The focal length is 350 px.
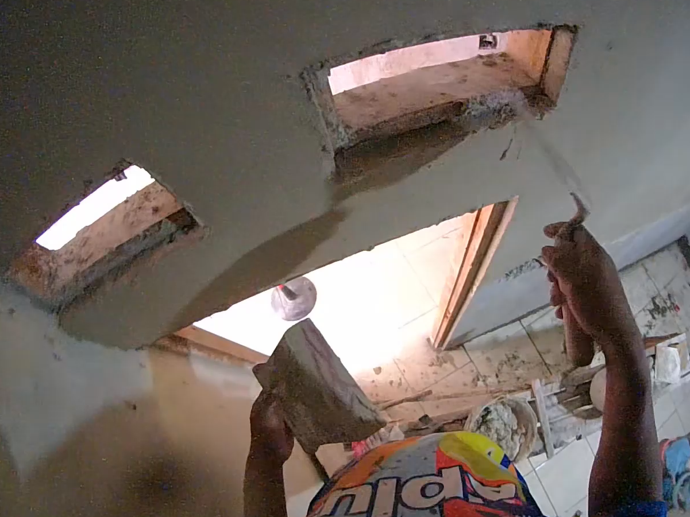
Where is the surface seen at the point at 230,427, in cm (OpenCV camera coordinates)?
(-31.0, 43.8, 82.4)

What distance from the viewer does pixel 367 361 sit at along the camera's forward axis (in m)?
2.347

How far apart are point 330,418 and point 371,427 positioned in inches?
2.70

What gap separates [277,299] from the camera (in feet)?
8.136

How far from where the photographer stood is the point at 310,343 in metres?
0.561

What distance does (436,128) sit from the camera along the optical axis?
1.426 ft

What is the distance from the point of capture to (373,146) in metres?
0.434

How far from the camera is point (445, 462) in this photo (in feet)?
1.070

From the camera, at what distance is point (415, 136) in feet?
1.429

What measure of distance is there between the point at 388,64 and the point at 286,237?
5.300 feet

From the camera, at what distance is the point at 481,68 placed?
43.5 cm

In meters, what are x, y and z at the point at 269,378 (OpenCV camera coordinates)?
(-0.117, 0.181, 0.509)

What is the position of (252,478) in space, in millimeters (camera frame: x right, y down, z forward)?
(-135, 304, 414)

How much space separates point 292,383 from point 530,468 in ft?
6.681

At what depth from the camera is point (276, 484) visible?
16.54 inches

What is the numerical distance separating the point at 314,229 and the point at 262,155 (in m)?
0.181
